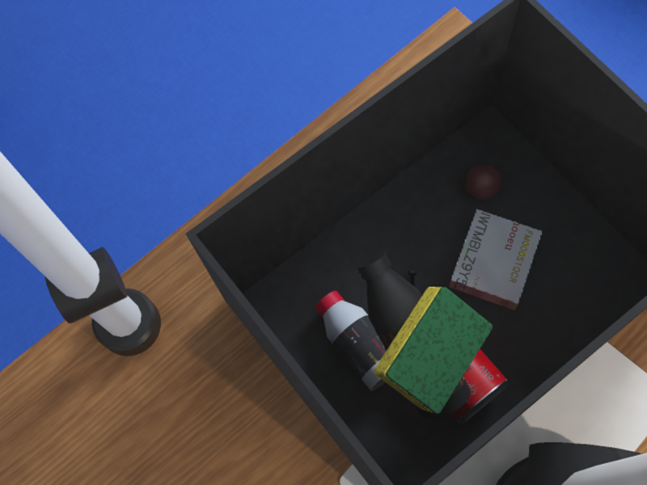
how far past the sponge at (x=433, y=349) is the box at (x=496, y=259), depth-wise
17.8cm
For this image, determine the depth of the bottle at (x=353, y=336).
89.5cm
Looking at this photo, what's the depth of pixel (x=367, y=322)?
90.5cm
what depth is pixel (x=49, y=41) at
217.6cm
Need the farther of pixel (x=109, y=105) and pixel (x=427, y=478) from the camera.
pixel (x=109, y=105)
